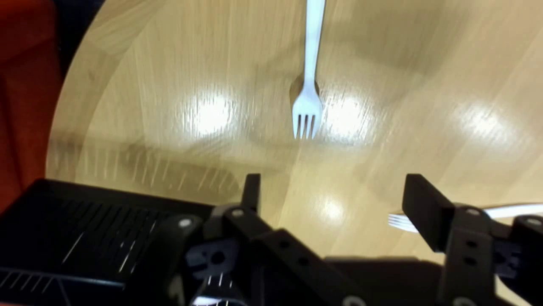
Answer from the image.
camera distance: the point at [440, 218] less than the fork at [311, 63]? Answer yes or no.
yes
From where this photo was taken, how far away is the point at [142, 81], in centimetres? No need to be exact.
27
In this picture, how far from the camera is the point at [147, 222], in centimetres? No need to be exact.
32
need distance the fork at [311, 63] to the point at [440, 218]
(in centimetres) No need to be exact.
16
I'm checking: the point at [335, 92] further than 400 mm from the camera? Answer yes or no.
no
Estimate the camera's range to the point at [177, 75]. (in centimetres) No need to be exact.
26
